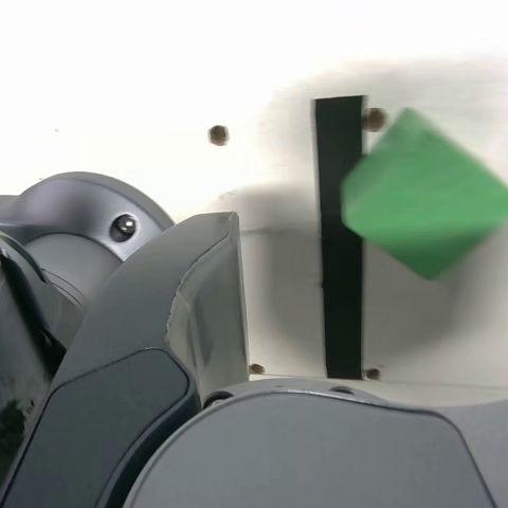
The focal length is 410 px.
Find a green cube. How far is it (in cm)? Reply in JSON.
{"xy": [419, 196], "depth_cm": 13.3}
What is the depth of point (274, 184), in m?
0.184
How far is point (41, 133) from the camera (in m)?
0.195
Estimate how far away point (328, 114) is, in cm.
16.5
